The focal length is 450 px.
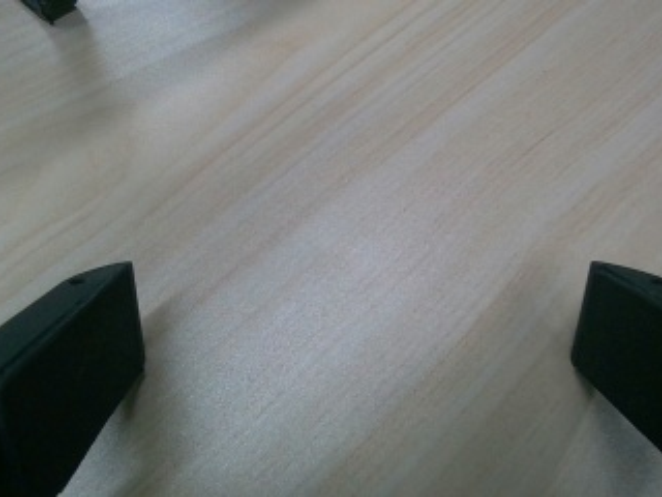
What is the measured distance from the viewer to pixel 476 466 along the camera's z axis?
0.113 m

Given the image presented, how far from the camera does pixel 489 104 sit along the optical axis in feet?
0.566

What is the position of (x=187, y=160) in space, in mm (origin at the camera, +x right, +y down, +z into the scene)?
(-51, -31, 157)

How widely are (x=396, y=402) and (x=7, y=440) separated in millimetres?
88

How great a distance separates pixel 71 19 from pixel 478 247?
0.639 feet

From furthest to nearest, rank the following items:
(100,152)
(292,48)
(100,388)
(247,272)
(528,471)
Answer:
(292,48) > (100,152) > (247,272) > (528,471) > (100,388)

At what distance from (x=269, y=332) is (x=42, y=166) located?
0.103 m

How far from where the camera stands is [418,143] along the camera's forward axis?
0.533 ft

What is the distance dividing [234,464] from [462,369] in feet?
0.214

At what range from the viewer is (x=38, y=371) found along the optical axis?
0.208 ft

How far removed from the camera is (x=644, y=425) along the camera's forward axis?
83 millimetres

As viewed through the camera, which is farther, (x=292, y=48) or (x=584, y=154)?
(x=292, y=48)

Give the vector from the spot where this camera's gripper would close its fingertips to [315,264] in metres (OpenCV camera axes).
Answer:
(-0.010, -0.003, 0.025)

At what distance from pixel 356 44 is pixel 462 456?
6.16 inches

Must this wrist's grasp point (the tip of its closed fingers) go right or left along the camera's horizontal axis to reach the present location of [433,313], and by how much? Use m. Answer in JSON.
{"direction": "right", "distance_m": 0.025}

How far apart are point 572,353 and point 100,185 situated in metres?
0.157

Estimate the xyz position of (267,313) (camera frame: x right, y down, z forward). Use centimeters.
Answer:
(-1.9, 1.9, 13.1)

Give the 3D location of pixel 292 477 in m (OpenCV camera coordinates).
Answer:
(-0.010, 0.057, 0.111)

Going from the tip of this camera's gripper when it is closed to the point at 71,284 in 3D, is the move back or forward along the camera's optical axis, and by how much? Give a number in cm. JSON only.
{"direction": "back", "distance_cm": 3.3}

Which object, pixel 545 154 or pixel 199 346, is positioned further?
pixel 545 154

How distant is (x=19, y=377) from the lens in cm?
6.0

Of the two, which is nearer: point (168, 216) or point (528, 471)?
point (528, 471)

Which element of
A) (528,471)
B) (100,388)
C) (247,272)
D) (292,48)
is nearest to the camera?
(100,388)

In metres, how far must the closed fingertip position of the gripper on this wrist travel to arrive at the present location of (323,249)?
0.029

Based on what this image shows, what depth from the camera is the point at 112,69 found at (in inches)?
6.97

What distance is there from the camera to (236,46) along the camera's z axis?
18.4 cm

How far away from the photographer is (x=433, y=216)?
0.148 metres
